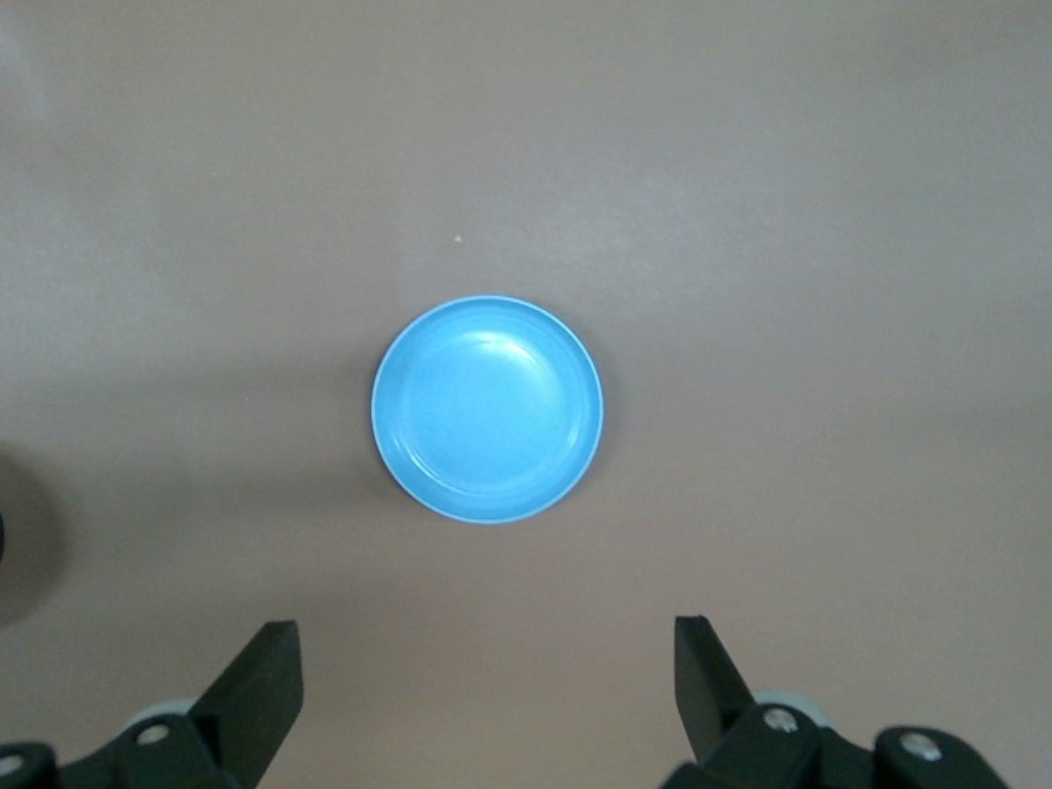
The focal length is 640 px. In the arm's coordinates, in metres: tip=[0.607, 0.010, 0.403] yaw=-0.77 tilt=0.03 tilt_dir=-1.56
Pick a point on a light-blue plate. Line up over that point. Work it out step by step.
Light-blue plate: pixel (487, 393)
Where the gripper would land: (503, 401)
Offset right in the picture ≈ -0.014 m
Offset up in the picture ≈ 0.006 m
Picture right, in the arm's axes = (cos(yaw), sin(yaw)) = (cos(-0.77), sin(-0.77)) = (0.718, -0.696)
Picture up, in the arm's axes = (-sin(yaw), cos(yaw)) = (0.696, 0.718)
Move = offset right * picture right + offset up * picture up = -0.014 * (0.718, -0.696) + 0.006 * (0.696, 0.718) = (-0.006, 0.014) m
Target = tip + move = (0.607, 0.010) + (-0.006, 0.014) = (0.601, 0.024) m
Length of the move = sqrt((-0.006)^2 + 0.014^2) = 0.015 m
Already lined up (within 0.02 m)? 0.015 < 0.02, so yes
